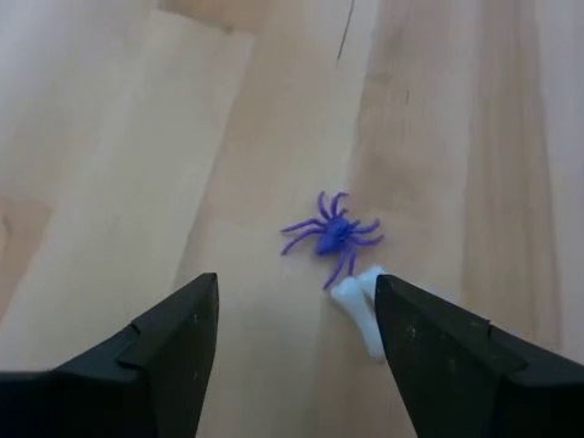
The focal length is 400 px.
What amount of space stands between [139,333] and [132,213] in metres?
0.06

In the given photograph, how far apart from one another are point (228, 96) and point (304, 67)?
0.03 m

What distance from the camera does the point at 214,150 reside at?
0.445ft

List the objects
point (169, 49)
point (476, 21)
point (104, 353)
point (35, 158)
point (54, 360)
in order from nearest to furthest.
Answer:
point (104, 353)
point (54, 360)
point (35, 158)
point (169, 49)
point (476, 21)

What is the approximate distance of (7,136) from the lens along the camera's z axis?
0.410 ft

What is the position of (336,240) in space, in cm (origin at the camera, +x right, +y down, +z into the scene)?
(1.4, 0.7, 13.0)

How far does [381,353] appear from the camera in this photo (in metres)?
0.12

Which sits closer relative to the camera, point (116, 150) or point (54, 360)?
point (54, 360)

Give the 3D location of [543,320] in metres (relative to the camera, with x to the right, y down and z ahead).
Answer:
(0.081, 0.033, 0.133)

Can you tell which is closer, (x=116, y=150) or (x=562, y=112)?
(x=116, y=150)

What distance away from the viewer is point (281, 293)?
12.1cm

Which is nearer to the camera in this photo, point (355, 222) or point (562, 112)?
point (355, 222)

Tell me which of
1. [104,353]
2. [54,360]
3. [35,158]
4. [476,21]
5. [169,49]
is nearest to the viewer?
[104,353]

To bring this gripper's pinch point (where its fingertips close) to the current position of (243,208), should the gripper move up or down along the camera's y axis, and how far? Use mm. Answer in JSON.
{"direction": "up", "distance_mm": 24}

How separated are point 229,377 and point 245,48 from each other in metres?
0.12

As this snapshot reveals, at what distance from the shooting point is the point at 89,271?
0.11m

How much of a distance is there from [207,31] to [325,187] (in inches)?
3.16

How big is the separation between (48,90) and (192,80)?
51mm

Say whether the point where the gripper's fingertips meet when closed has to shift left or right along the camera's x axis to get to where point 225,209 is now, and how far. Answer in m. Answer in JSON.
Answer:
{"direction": "left", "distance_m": 0.024}

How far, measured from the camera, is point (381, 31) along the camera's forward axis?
16.9cm

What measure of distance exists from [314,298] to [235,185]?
45 mm

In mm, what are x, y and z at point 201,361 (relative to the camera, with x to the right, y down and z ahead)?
(-20, 31, 85)

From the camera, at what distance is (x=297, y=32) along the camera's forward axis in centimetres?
16.2

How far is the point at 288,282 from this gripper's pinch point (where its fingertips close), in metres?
0.01

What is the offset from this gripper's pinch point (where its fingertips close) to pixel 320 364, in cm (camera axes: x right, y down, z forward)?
(0.6, 2.2, 0.6)

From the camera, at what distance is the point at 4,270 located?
11.0 centimetres

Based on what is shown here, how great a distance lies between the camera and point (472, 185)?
0.484ft
